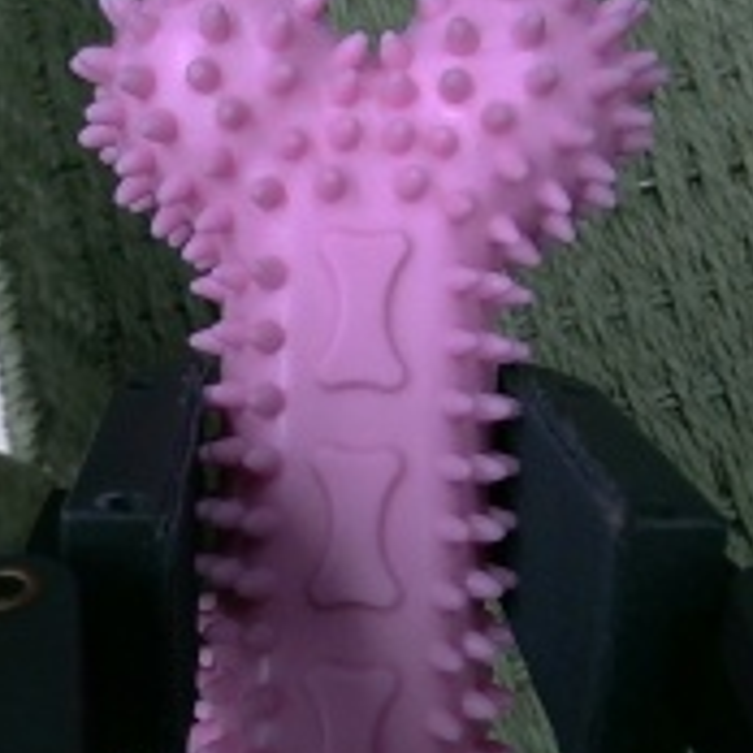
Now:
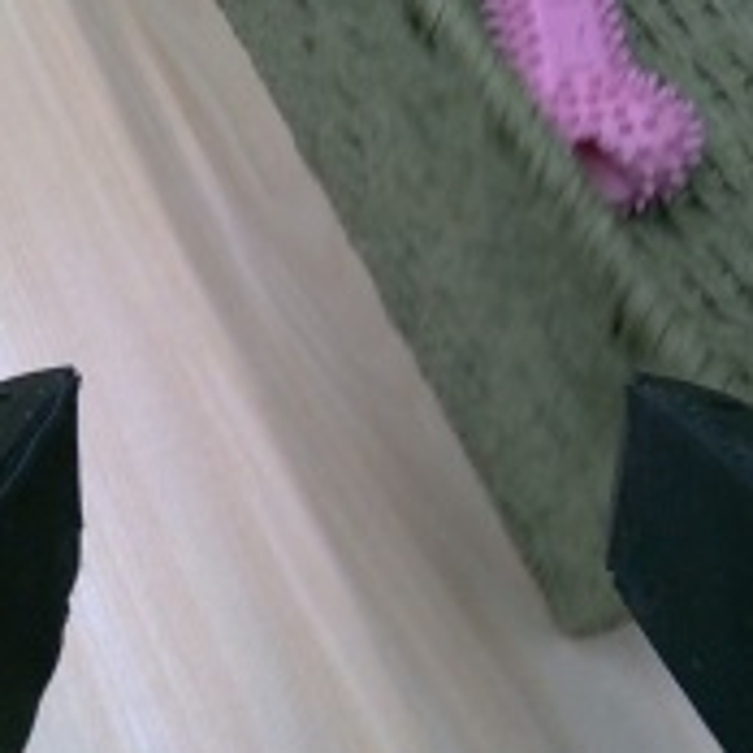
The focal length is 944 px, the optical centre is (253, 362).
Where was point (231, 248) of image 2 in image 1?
hidden
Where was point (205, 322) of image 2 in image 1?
out of view
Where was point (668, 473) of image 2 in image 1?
on the gripper
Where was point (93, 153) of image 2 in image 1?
out of view
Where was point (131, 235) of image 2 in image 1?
out of view
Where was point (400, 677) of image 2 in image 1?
out of view
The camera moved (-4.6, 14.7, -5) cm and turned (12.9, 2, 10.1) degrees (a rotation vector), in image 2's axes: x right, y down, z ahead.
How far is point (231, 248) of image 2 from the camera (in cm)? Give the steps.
Match in image 1: hidden, so can't triangulate
Depth by eye ≈ 26.2 cm
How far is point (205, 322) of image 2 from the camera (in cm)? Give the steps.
Match in image 1: out of view, so can't triangulate
Depth by eye ≈ 25.6 cm
